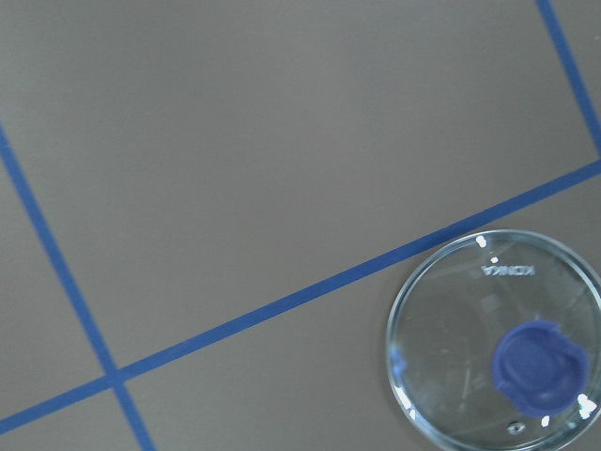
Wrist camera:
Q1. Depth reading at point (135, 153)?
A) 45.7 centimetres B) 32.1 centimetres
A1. B

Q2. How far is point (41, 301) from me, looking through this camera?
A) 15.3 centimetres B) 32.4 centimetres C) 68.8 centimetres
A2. B

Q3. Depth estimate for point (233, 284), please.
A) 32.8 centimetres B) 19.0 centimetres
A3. A

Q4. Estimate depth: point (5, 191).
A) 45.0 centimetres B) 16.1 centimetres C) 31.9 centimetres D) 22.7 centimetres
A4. C

